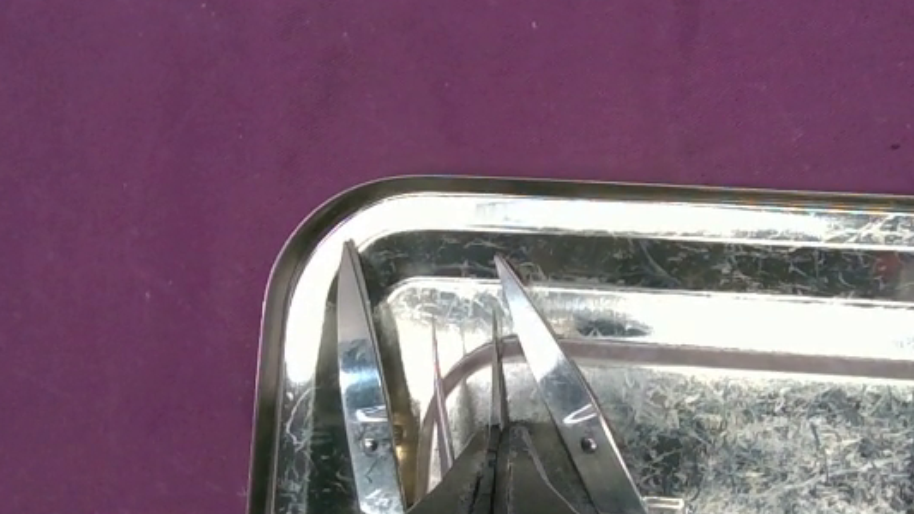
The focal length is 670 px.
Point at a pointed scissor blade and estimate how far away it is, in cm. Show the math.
Location: (556, 372)
Opposite edges: (559, 432), (601, 412)
Span in pixels = sqrt((601 - 559)**2 + (432 - 412)**2) = 47 px
Physical span ~ 1.1 cm
Distance = focal length * physical span / span in pixels = 670 * 1.1 / 47 = 15.7 cm
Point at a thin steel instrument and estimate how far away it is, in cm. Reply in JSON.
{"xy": [496, 362], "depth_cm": 15.9}
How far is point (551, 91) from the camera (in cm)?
16.3
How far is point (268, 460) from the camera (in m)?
0.16
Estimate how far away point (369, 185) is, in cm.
16.3
